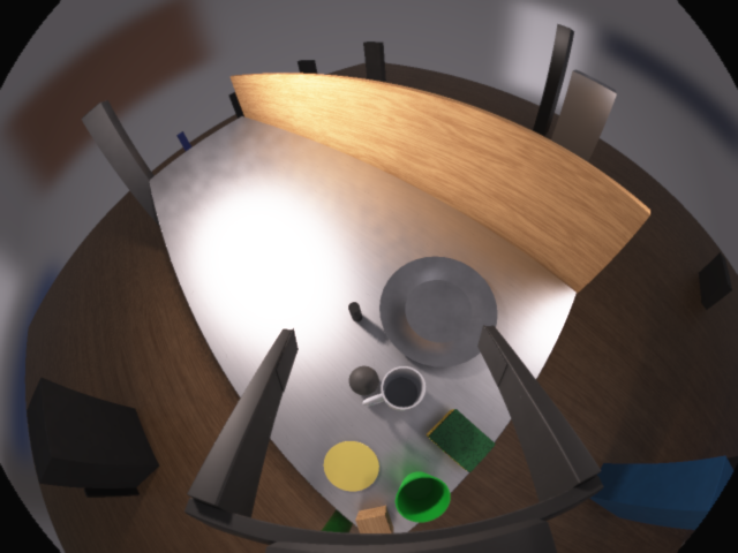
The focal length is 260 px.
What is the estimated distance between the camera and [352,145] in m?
0.858

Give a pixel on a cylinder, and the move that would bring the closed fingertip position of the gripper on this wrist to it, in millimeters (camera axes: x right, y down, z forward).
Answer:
(355, 311), offset (-37, 36, 369)

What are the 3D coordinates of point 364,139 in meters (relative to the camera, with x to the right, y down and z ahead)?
(-0.014, -0.462, 0.788)

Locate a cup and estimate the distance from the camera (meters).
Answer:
(422, 498), 0.340 meters

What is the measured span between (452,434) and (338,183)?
0.755m

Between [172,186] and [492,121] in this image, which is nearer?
[492,121]

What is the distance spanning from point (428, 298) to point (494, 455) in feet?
3.119

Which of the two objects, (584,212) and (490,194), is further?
(490,194)

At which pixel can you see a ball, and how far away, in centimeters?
(363,380), 42.6 centimeters

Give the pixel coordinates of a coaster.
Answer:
(351, 466)

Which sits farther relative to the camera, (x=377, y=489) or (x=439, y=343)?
(x=439, y=343)

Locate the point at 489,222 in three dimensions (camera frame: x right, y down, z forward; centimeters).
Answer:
(33.6, -14.9, 65.3)

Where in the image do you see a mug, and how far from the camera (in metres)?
[400, 389], 0.459 metres

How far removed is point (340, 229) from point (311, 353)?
1.105 feet

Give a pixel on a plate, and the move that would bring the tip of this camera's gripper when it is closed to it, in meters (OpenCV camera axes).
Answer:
(437,310), offset (0.136, 0.040, 0.405)

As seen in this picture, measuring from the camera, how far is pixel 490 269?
0.583m

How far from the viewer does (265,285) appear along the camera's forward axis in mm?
615

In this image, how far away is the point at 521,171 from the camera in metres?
0.471

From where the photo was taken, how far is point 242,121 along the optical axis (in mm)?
1264

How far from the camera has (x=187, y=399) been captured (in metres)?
1.113

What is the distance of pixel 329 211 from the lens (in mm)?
728

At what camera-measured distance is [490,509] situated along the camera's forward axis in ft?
2.413

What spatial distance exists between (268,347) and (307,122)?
0.915m
